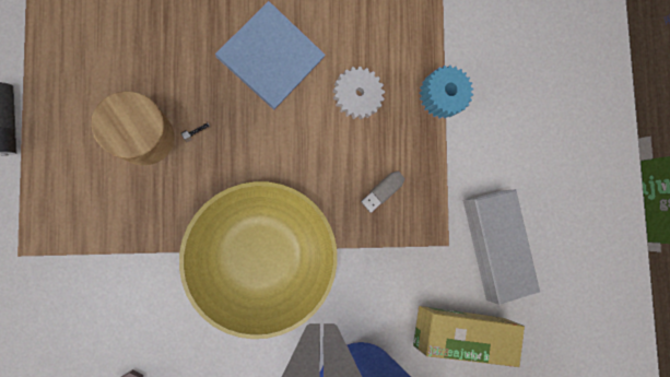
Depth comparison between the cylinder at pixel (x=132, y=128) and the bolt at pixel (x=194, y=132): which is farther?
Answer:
bolt
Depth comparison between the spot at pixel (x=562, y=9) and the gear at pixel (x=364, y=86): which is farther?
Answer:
spot at pixel (x=562, y=9)
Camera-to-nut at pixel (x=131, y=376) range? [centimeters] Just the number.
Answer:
30.7
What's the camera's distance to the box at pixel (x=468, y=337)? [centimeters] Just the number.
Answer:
33.9
